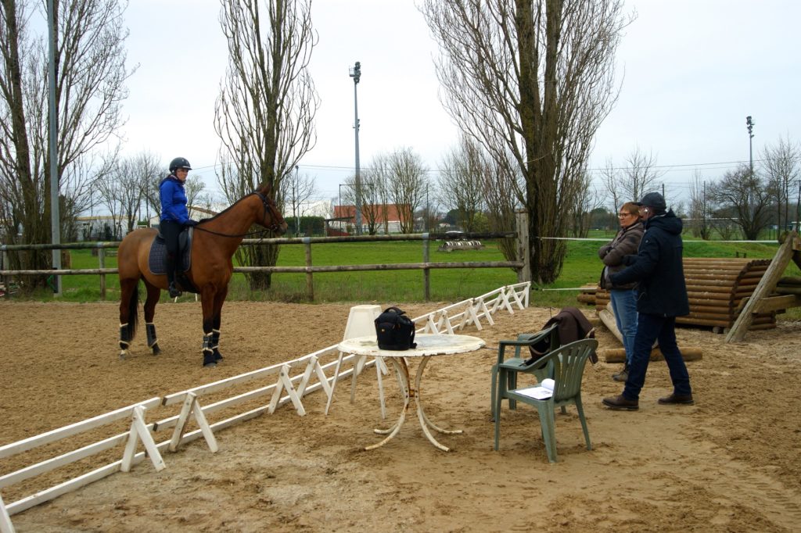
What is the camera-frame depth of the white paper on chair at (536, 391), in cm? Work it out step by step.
Opposite edges: (516, 393), (553, 379)
True size parallel to the image plane ≈ 28.1 cm
Size in the image = √((553 − 516)² + (393 − 379)²) = 40 px
Focal length ≈ 700 px
Depth = focal length × true size / size in the image = 700 × 28.1 / 40 = 491.8 cm
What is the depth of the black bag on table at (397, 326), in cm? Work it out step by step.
Opposite edges: (395, 306), (395, 351)
True size parallel to the image plane ≈ 30.8 cm
Size in the image = 351 − 306 = 45 px
Depth = focal length × true size / size in the image = 700 × 30.8 / 45 = 479.1 cm
